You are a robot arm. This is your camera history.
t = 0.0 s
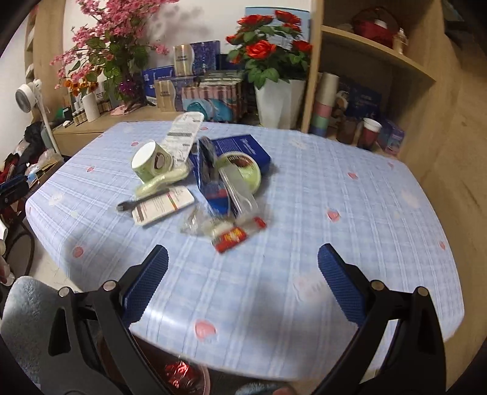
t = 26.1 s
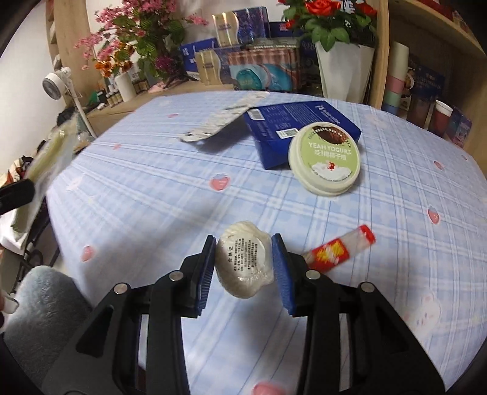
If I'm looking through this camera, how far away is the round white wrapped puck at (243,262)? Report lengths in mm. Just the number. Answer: 110
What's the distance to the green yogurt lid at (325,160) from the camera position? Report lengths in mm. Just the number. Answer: 186
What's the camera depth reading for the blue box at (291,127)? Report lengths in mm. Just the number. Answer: 233
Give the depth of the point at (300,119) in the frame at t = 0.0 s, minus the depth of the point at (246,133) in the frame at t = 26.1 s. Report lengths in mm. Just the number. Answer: 301
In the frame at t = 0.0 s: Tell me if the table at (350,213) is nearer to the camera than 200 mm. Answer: No
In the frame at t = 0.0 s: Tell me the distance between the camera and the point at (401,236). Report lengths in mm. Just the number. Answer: 264
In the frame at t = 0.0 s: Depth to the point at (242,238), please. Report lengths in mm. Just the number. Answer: 261
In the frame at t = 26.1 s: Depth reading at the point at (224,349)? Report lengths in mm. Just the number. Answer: 108
